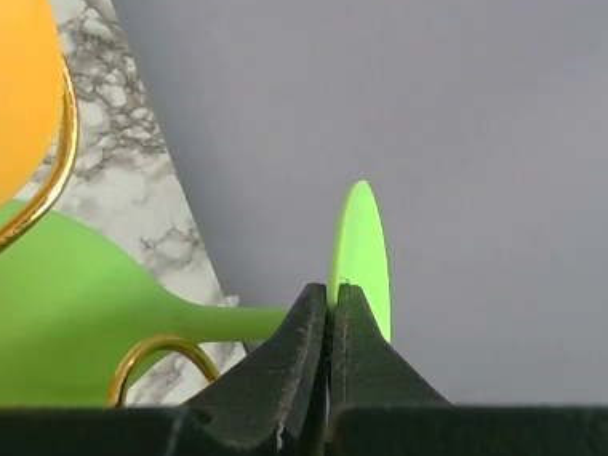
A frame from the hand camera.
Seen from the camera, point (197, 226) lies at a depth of 75.1 centimeters.
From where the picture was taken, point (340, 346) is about 10.4 centimeters away.
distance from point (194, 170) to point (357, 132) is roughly 19.9 centimeters
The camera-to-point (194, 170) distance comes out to 72.6 centimeters.
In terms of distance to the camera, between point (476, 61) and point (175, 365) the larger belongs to point (175, 365).
